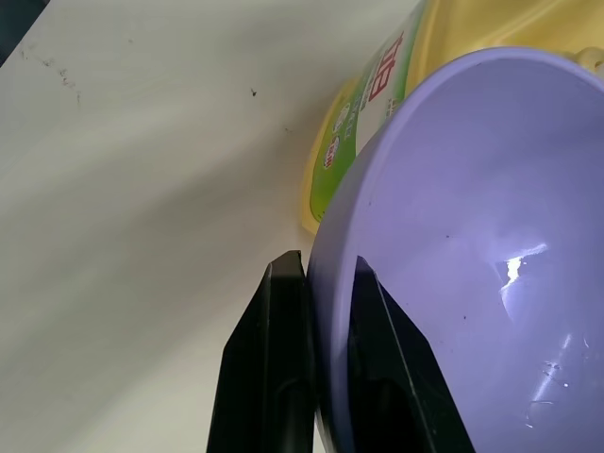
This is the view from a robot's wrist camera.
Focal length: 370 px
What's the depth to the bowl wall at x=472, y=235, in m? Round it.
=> Somewhere near 0.14 m.
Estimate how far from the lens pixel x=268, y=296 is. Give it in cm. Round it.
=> It's 7 cm away.
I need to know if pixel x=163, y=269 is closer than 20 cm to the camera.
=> No
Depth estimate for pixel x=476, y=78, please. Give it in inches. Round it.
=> It's about 4 in away.
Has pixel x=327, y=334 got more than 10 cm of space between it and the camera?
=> No
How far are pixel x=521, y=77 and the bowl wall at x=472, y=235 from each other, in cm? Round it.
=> Approximately 6 cm.
